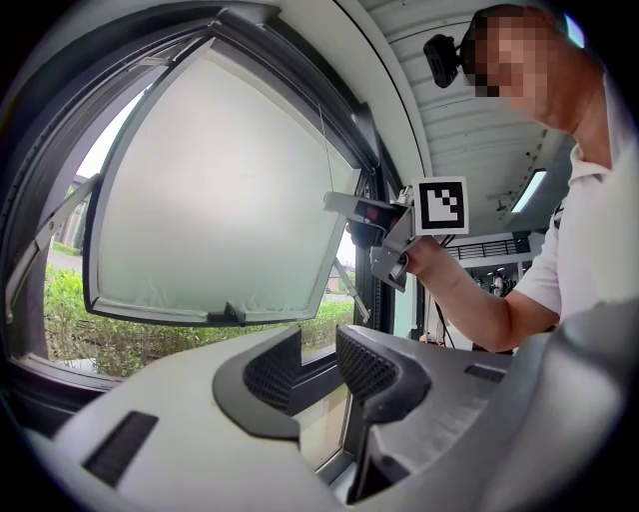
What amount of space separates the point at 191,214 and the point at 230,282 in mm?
226

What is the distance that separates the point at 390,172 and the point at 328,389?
1949mm

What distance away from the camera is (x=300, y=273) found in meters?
0.623

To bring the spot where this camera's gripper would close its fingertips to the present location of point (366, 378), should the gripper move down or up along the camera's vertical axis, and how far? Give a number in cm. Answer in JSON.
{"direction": "down", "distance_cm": 2.2}

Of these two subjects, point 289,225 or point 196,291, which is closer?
point 196,291

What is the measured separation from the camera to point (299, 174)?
0.506 metres

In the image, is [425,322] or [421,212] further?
[425,322]

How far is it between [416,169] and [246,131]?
6.067ft

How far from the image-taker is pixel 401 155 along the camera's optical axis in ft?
4.227

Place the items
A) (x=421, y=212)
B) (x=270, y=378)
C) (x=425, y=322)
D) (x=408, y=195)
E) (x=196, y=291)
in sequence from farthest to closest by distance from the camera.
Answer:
(x=425, y=322) → (x=196, y=291) → (x=408, y=195) → (x=421, y=212) → (x=270, y=378)

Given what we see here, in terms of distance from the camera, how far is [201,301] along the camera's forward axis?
1.196 feet

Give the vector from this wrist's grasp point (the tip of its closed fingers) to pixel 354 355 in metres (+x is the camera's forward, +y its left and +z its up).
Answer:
(-0.025, -0.016, -0.012)

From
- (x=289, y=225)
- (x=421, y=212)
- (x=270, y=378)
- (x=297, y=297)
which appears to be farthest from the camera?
(x=297, y=297)

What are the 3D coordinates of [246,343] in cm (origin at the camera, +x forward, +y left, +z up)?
(7.7, 4.3, -5.3)

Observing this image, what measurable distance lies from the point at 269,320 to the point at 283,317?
0.219 ft

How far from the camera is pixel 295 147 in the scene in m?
0.464

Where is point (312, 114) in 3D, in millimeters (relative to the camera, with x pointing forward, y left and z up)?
(422, 20, 501)

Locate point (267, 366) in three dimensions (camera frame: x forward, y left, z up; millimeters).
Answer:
(72, 29, -64)

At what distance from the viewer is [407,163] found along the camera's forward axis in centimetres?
137.2

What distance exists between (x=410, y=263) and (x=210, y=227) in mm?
461

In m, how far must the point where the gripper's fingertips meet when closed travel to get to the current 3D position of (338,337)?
0.014

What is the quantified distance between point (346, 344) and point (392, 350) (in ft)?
0.111

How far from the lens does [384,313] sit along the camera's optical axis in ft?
1.651

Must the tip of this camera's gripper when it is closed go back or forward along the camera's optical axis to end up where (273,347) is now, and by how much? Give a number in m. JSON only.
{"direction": "back", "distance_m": 0.032}

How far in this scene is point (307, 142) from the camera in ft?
1.603

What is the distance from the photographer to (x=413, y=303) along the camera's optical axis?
175.3 centimetres

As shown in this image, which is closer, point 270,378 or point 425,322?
point 270,378
